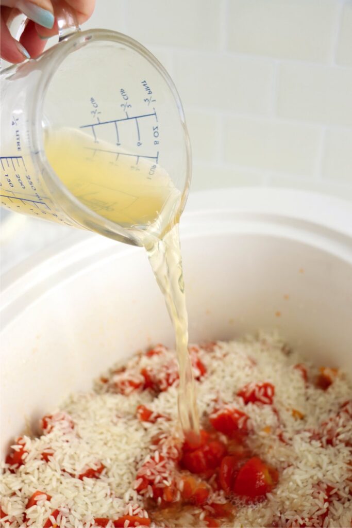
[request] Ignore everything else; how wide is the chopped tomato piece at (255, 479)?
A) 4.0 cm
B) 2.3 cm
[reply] B
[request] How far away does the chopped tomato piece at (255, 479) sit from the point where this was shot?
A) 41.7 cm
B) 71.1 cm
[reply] A
